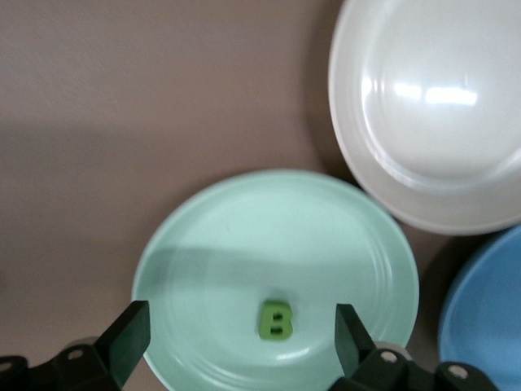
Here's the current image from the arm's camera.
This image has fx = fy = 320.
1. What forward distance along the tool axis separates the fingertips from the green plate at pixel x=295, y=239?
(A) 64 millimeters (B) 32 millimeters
(A)
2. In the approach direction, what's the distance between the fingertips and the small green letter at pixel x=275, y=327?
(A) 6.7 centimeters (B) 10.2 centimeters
(A)
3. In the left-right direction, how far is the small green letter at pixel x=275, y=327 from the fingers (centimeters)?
Right by 1.9 centimeters
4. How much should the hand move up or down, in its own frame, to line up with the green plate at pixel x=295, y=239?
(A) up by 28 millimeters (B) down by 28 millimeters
(A)
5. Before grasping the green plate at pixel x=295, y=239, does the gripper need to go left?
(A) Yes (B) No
(B)
